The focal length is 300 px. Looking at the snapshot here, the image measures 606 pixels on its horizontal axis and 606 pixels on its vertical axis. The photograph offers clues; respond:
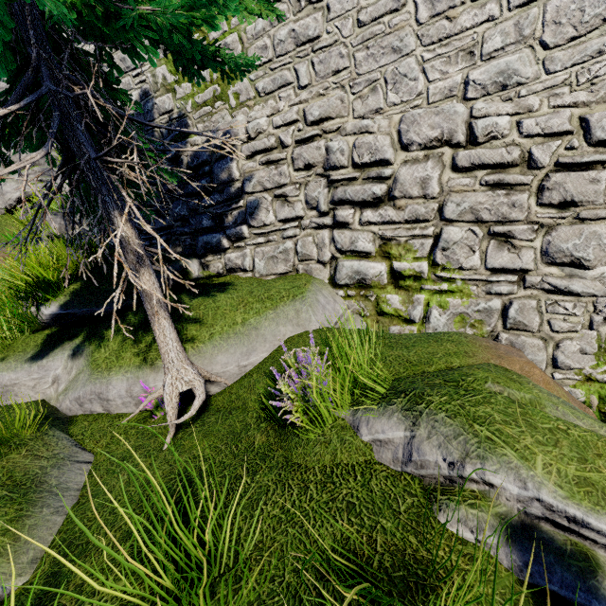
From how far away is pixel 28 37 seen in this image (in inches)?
112

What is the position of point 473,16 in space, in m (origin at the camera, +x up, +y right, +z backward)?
(3.91, 2.34, -4.14)

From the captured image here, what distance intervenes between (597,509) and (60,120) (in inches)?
194

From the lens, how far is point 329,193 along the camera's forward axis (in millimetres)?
5262

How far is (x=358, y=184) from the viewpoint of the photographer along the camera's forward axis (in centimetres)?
496

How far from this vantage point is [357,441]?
2365mm

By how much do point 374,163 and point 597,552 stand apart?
4.78 metres

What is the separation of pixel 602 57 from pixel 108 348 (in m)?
7.76

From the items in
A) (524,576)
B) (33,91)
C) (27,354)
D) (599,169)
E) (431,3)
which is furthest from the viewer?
(27,354)

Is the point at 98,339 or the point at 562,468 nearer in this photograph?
the point at 562,468

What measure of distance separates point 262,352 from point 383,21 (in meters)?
5.28

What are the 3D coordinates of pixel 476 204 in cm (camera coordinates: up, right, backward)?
(140, 249, -434)

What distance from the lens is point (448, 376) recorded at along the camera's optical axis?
2.37m

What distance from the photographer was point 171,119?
264 inches

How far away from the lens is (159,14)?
233 cm

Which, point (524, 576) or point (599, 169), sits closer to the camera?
point (524, 576)

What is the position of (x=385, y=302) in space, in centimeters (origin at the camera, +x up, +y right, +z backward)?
(1, 140, -511)

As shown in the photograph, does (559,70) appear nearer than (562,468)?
No

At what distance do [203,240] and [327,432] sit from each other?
5183 millimetres

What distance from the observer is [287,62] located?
532 cm

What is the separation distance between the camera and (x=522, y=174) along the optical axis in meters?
4.13

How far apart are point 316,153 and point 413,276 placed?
2656 millimetres

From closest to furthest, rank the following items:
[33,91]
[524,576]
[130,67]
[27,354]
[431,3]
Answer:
[524,576] → [33,91] → [431,3] → [27,354] → [130,67]
